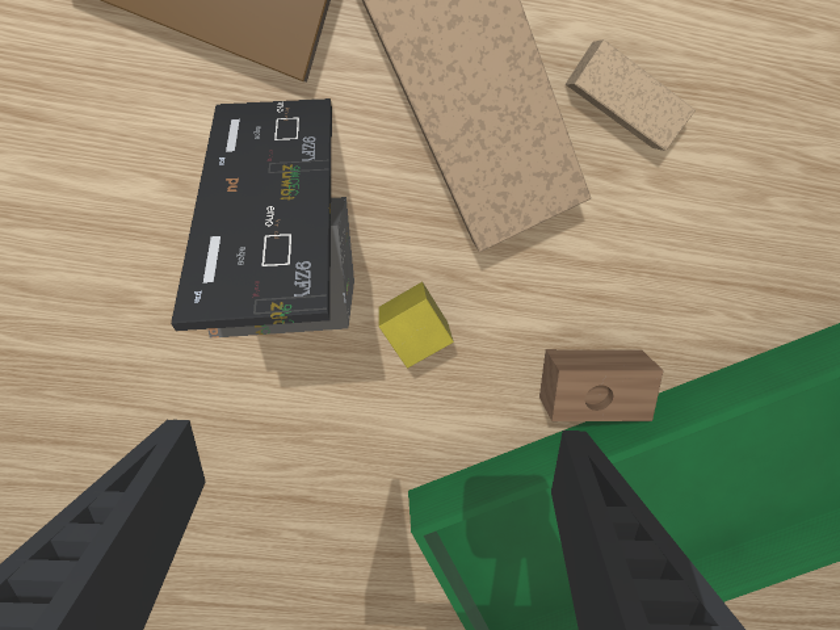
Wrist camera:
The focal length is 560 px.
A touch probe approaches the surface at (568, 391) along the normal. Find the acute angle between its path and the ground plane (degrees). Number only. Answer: 90
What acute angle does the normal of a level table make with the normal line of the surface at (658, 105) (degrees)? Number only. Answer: 0
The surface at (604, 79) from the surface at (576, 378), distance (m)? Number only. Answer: 0.181
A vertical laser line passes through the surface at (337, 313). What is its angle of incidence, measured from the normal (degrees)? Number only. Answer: 0
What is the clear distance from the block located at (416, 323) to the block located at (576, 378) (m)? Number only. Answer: 0.073
